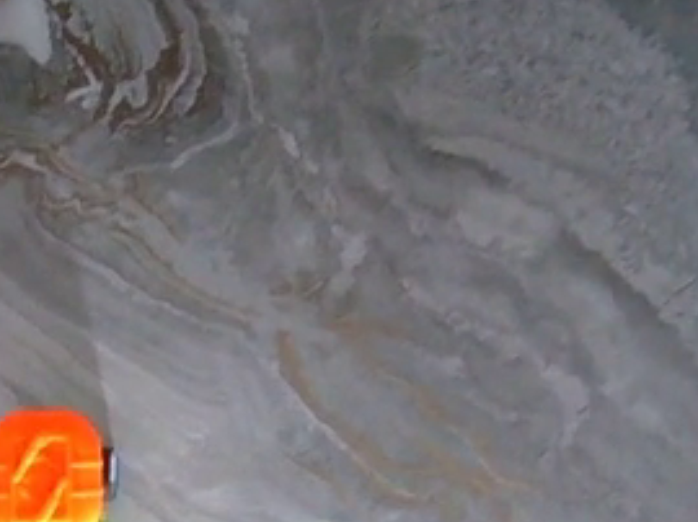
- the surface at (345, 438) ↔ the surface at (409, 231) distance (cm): 5.3
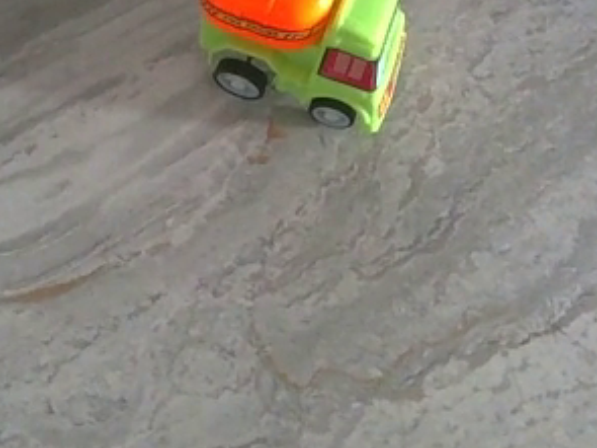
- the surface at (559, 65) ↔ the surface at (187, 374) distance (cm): 11.7
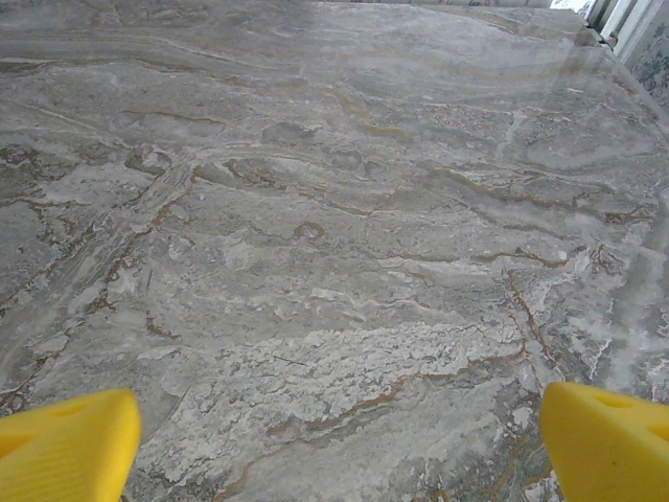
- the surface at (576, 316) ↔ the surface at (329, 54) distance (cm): 24.4
